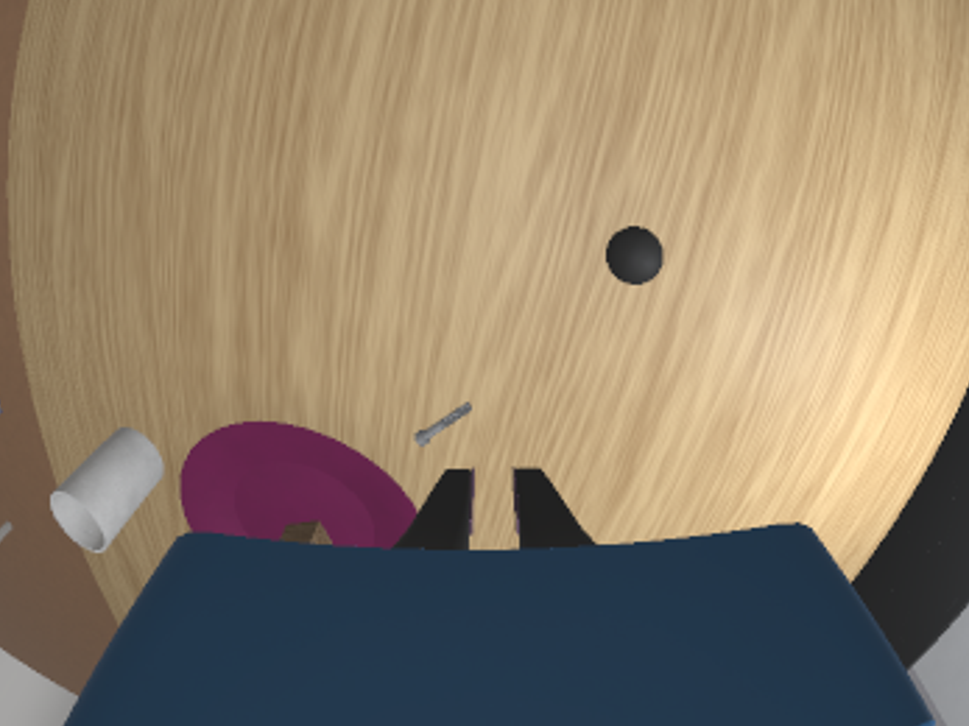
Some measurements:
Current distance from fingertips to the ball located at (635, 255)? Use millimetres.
~211 mm

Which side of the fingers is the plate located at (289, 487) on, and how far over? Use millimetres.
left by 184 mm

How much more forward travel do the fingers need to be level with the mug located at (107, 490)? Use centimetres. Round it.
~14 cm

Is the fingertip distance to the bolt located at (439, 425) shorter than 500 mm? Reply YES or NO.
YES

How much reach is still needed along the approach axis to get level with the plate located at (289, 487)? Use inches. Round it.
~9 in

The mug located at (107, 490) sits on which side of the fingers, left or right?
left

